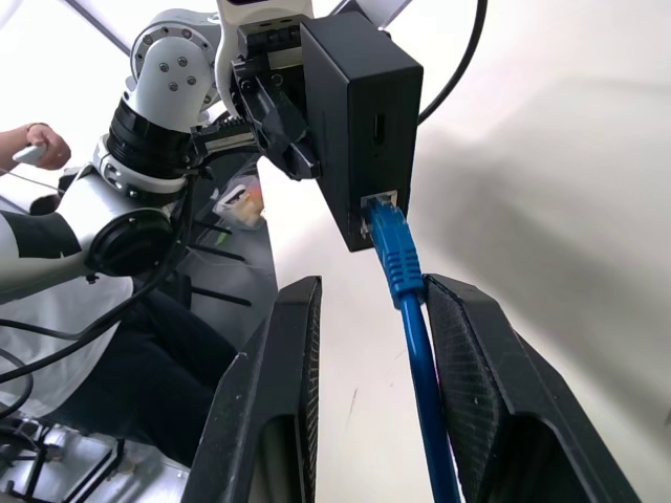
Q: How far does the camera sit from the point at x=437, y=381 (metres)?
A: 0.087m
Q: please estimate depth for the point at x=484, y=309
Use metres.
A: 0.073m
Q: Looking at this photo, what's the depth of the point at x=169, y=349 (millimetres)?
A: 875mm
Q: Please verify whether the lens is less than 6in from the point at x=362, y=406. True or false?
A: False
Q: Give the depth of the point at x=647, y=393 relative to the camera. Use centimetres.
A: 15.2cm
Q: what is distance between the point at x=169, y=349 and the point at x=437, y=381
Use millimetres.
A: 886mm
